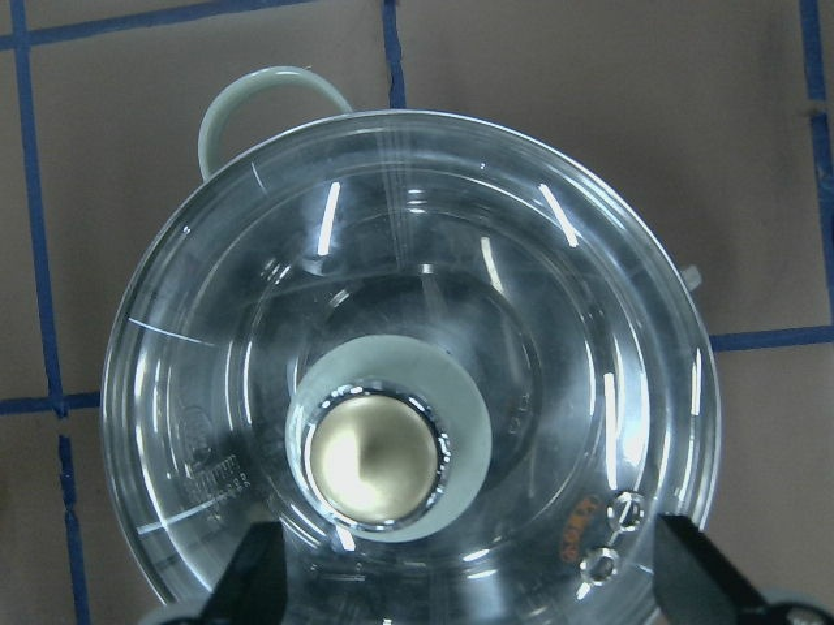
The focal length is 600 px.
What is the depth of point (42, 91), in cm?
38.9
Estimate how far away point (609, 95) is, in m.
0.355
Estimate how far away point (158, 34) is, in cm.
38.1
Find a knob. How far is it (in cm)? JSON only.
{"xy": [375, 460], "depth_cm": 17.5}
